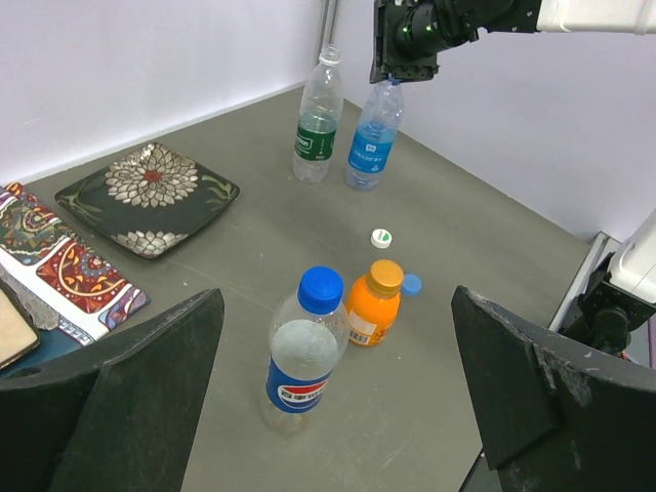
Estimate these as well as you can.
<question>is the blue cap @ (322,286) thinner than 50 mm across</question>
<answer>Yes</answer>
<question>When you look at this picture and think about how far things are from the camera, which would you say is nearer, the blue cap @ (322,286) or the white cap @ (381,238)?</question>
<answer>The blue cap</answer>
